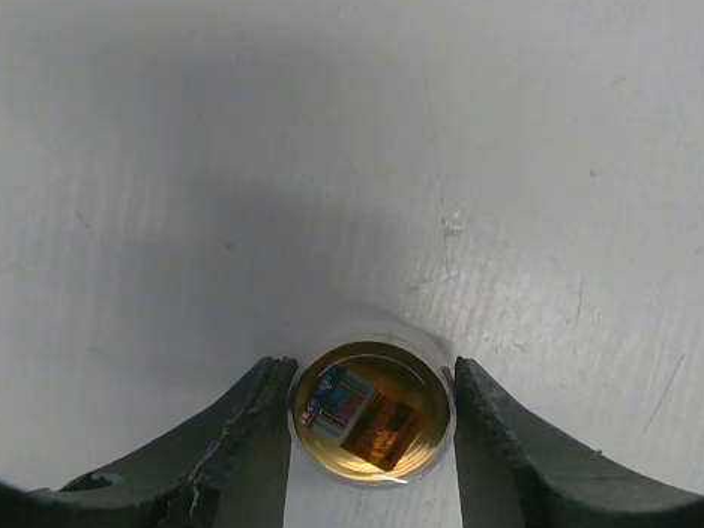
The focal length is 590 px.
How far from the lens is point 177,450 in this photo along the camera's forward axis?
0.279ft

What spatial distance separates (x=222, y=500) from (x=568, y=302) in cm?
11.3

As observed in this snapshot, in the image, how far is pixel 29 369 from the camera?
0.487 ft

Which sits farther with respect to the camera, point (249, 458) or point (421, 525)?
point (421, 525)

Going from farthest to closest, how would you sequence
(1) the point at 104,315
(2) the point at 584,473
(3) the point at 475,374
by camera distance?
(1) the point at 104,315 → (3) the point at 475,374 → (2) the point at 584,473

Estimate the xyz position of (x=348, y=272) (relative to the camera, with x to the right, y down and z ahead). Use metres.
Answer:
(-0.001, 0.002, 0.153)

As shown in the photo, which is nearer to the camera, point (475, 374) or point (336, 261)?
point (475, 374)

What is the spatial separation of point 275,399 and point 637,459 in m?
0.113

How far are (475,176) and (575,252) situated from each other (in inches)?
1.37

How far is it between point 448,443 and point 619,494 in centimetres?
7.3

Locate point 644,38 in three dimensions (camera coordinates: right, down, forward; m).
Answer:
(0.077, -0.060, 0.155)

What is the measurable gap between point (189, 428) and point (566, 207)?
4.41 inches

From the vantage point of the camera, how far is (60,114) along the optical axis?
145 millimetres

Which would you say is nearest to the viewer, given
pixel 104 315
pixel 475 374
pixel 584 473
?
pixel 584 473

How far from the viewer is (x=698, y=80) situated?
0.157 metres

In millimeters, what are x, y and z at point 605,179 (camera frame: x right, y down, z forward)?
(68, -23, 157)

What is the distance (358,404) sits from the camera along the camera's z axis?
0.134m

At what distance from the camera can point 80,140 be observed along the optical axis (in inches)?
5.74

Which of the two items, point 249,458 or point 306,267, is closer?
point 249,458

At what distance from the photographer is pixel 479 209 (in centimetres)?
15.5

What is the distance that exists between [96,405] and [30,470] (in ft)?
0.079

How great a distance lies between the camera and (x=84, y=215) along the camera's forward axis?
0.482 ft

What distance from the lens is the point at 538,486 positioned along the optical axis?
0.068 meters
